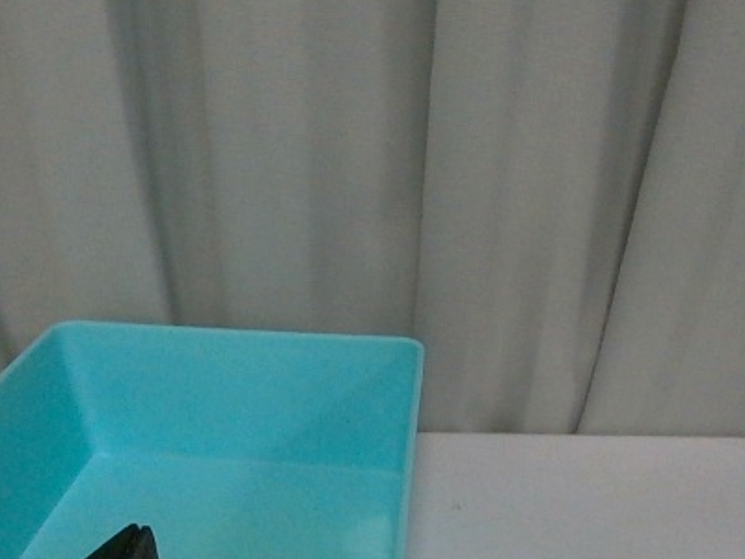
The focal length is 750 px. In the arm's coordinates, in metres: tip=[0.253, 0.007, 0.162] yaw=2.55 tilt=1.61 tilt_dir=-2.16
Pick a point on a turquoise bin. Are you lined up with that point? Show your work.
Turquoise bin: at (8, 533)
Where the gripper would land if it went straight down: below the picture
Offset right in the picture ≈ -0.216 m
Offset up in the picture ≈ 0.256 m
Picture right, in the arm's axes = (cos(yaw), sin(yaw)) = (cos(2.55), sin(2.55)) = (-0.830, 0.558)
Picture up, in the arm's axes = (-sin(yaw), cos(yaw)) = (-0.558, -0.830)
Move = offset right × picture right + offset up × picture up = -0.216 × (-0.830, 0.558) + 0.256 × (-0.558, -0.830) = (0.036, -0.333) m
New position = tip + move = (0.253, 0.007) + (0.036, -0.333) = (0.289, -0.326) m
Length of the move = √(0.036² + (-0.333)²) = 0.335 m
Lined up (within 0.02 m)? 0.335 ≥ 0.02, so no
